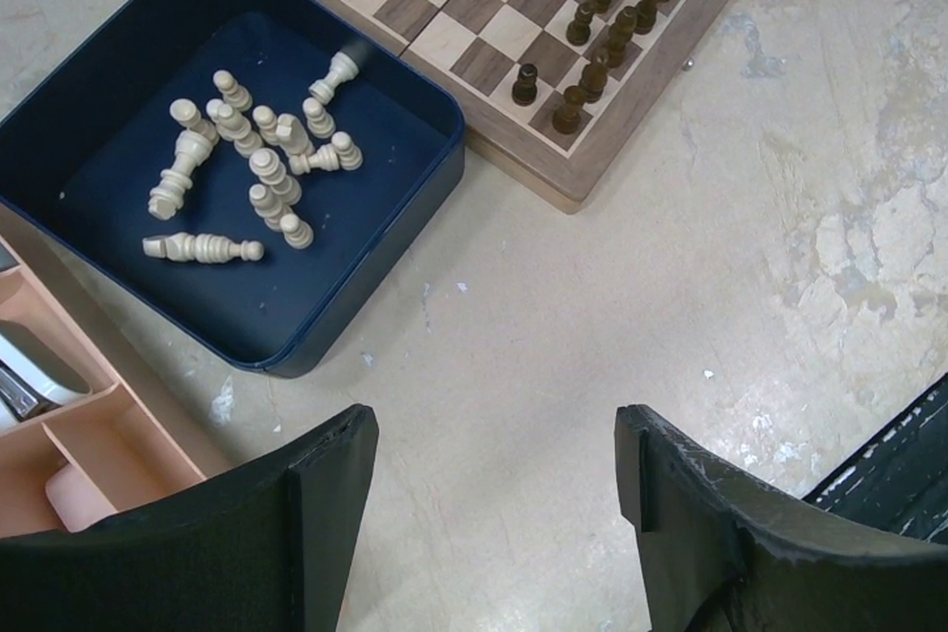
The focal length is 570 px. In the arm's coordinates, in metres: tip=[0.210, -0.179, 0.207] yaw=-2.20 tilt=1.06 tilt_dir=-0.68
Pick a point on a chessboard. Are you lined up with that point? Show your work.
Chessboard: pixel (468, 40)
Where the gripper would land if it went straight down: (485, 436)
Offset right in the picture ≈ -0.018 m
Offset up in the picture ≈ 0.242 m
Picture right, in the arm's axes = (cos(yaw), sin(yaw)) = (cos(-2.20), sin(-2.20)) = (-0.589, -0.808)
Picture up, in the arm's axes = (-sin(yaw), cos(yaw)) = (0.808, -0.589)
Move = offset right × picture right + offset up × picture up = -0.018 × (-0.589, -0.808) + 0.242 × (0.808, -0.589) = (0.206, -0.128) m
New position = tip + move = (0.210, -0.179) + (0.206, -0.128) = (0.416, -0.307) m
Distance to move = √(0.206² + (-0.128)²) = 0.243 m
Lined up (within 0.02 m)? 0.243 ≥ 0.02, so no
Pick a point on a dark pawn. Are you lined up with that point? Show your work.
Dark pawn: pixel (568, 115)
Where the gripper would land if it went straight down: (485, 436)
Offset right in the picture ≈ 0.043 m
Offset up in the picture ≈ 0.185 m
Picture right, in the arm's axes = (cos(yaw), sin(yaw)) = (cos(-2.20), sin(-2.20)) = (-0.589, -0.808)
Picture up, in the arm's axes = (-sin(yaw), cos(yaw)) = (0.808, -0.589)
Move = offset right × picture right + offset up × picture up = 0.043 × (-0.589, -0.808) + 0.185 × (0.808, -0.589) = (0.124, -0.144) m
New position = tip + move = (0.210, -0.179) + (0.124, -0.144) = (0.334, -0.323) m
Distance to move = √(0.124² + (-0.144)²) = 0.190 m
Lined up (within 0.02 m)? 0.190 ≥ 0.02, so no
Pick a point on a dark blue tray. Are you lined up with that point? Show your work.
Dark blue tray: pixel (75, 154)
Where the gripper would land if it went straight down: (485, 436)
Offset right in the picture ≈ -0.242 m
Offset up in the picture ≈ 0.157 m
Picture right, in the arm's axes = (cos(yaw), sin(yaw)) = (cos(-2.20), sin(-2.20)) = (-0.589, -0.808)
Picture up, in the arm's axes = (-sin(yaw), cos(yaw)) = (0.808, -0.589)
Move = offset right × picture right + offset up × picture up = -0.242 × (-0.589, -0.808) + 0.157 × (0.808, -0.589) = (0.269, 0.103) m
New position = tip + move = (0.210, -0.179) + (0.269, 0.103) = (0.479, -0.076) m
Distance to move = √(0.269² + 0.103²) = 0.288 m
Lined up (within 0.02 m)? 0.288 ≥ 0.02, so no
